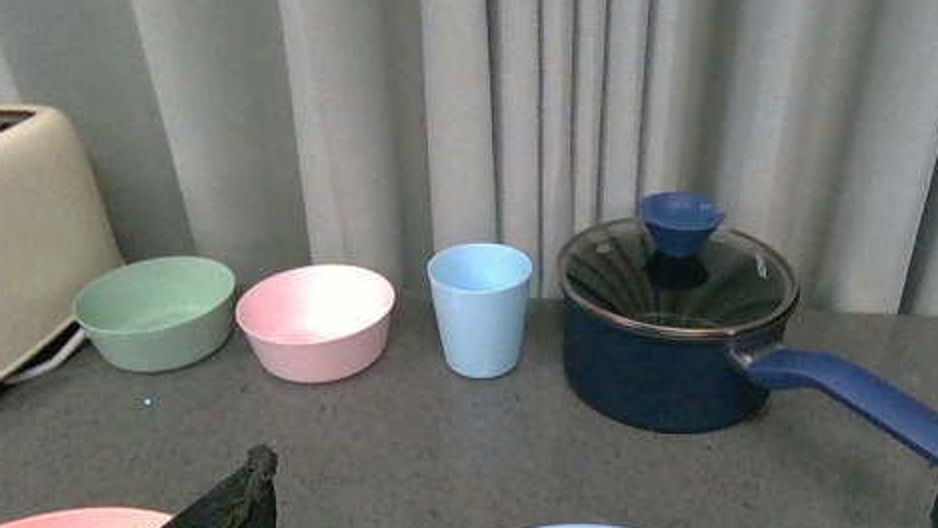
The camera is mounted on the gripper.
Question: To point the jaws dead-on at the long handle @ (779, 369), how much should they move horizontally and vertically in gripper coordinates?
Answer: right 14 cm, then down 20 cm

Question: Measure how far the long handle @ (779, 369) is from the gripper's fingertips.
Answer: 39 cm

